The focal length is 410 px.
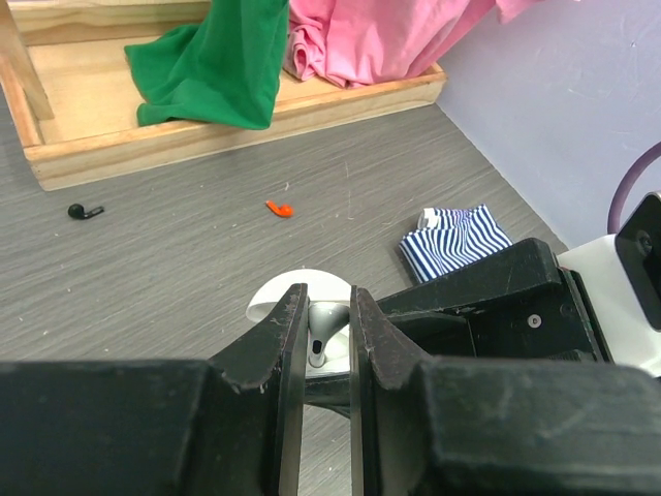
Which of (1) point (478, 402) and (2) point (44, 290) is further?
(2) point (44, 290)

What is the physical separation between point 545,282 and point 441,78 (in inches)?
21.49

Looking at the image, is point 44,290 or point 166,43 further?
point 166,43

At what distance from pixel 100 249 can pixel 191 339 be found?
0.430 ft

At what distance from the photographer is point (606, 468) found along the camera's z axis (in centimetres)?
3.0

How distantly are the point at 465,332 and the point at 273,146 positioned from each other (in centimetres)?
40.3

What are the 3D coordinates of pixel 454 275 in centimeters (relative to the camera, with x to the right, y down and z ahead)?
(5.6, 1.2, 18.2)

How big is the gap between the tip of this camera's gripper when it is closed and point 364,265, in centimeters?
33.2

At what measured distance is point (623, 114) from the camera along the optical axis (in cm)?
51.5

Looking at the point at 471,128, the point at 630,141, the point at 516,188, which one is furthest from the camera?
the point at 471,128

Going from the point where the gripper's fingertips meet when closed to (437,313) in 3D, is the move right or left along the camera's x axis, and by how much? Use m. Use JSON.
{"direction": "right", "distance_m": 0.050}

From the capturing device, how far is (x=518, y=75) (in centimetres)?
59.5

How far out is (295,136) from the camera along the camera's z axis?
1.800ft

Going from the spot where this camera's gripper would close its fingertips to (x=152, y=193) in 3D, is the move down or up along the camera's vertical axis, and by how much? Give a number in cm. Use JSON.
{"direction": "up", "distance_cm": 7.9}

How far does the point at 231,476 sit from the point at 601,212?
67.2 cm

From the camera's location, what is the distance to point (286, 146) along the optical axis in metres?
0.54

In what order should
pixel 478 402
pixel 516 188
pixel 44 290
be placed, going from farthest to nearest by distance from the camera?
1. pixel 516 188
2. pixel 44 290
3. pixel 478 402

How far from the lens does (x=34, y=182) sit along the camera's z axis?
0.42 metres

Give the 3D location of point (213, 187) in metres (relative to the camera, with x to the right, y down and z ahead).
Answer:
(-0.137, -0.072, 0.473)

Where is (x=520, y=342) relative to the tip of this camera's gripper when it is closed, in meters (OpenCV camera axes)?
(0.085, 0.024, 0.026)

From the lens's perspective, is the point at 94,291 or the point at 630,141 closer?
the point at 94,291

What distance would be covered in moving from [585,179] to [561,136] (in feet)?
0.23

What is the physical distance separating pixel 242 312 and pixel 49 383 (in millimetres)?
386

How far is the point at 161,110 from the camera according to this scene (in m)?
0.44

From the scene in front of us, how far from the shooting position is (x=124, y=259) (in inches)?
15.88

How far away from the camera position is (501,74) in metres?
0.61

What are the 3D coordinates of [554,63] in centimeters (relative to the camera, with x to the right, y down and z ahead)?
(30.8, -25.6, 55.2)
